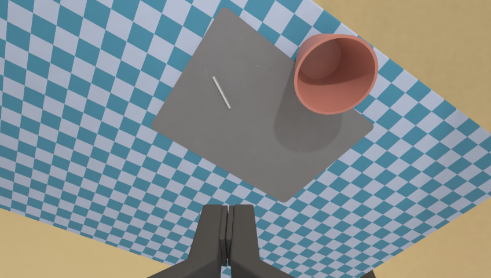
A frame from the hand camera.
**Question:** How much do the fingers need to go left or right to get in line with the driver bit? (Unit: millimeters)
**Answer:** Roughly 28 mm left.

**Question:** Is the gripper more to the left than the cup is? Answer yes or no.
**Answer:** yes

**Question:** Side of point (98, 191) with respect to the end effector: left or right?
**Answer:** Left, as far as I can tell.

